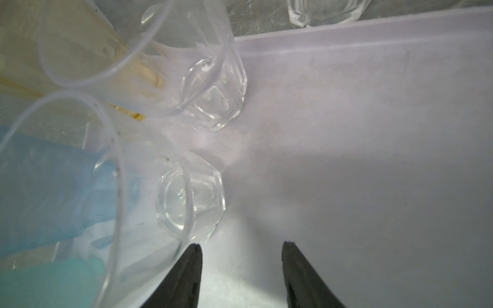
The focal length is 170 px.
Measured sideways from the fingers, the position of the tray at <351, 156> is 0.071 meters right.
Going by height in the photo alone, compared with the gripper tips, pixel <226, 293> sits lower.
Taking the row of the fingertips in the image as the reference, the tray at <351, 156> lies above it.
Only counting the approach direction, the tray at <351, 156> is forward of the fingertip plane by 0.034 meters.
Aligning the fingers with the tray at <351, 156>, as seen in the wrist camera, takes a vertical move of 0.037 meters up.
